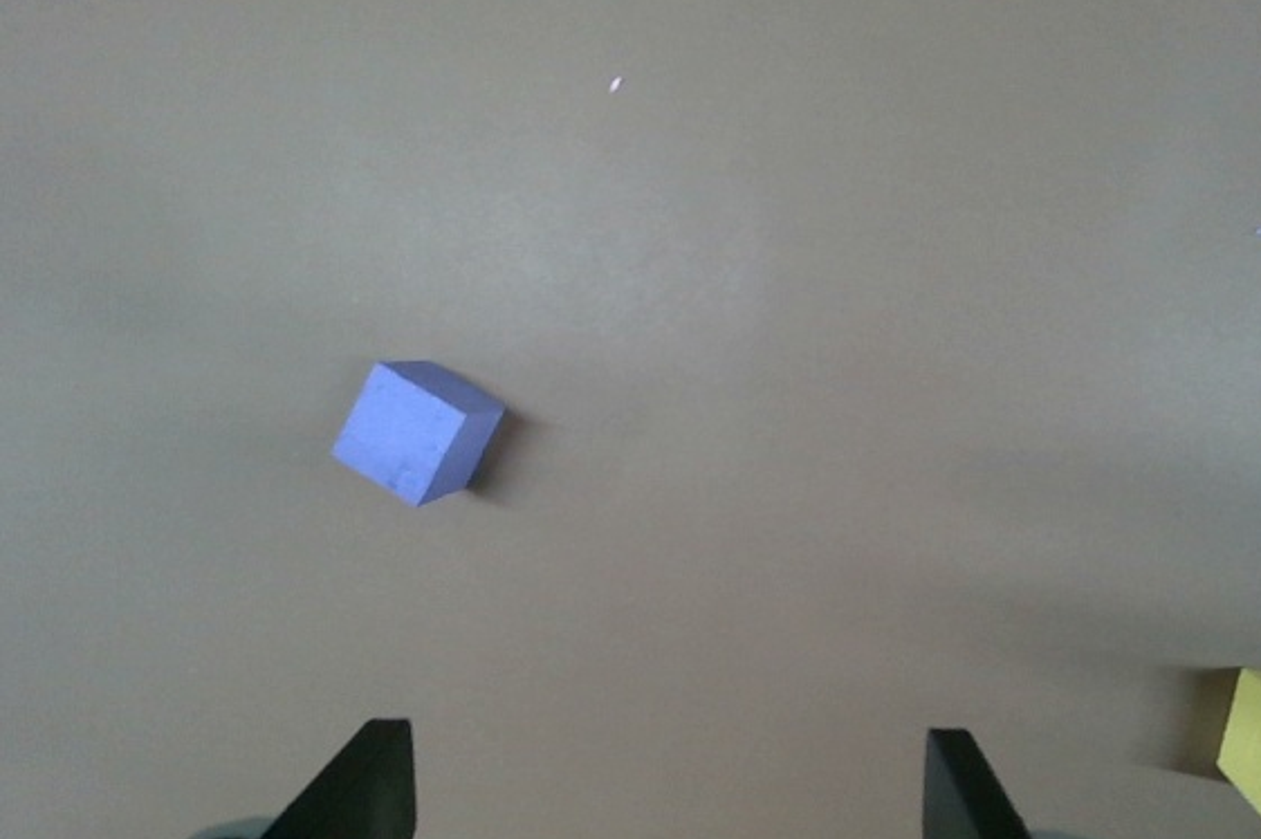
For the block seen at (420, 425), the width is 8 cm.
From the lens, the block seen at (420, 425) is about 48 cm away.
